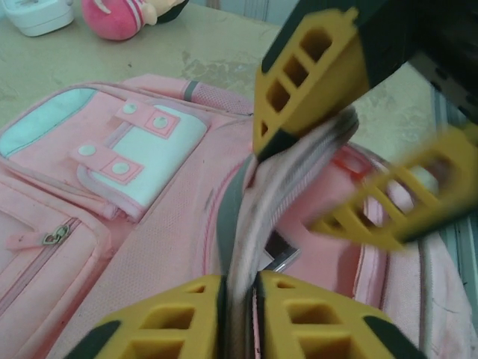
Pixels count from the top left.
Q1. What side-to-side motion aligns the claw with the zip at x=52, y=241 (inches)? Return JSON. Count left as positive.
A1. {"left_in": 5}

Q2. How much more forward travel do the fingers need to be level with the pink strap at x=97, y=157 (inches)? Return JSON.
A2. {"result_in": 6}

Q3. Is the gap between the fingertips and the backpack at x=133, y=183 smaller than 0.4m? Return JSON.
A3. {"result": true}

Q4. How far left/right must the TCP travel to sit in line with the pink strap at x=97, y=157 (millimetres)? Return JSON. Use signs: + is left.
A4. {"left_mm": 112}

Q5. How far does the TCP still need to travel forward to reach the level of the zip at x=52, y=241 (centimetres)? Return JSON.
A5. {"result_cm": 8}

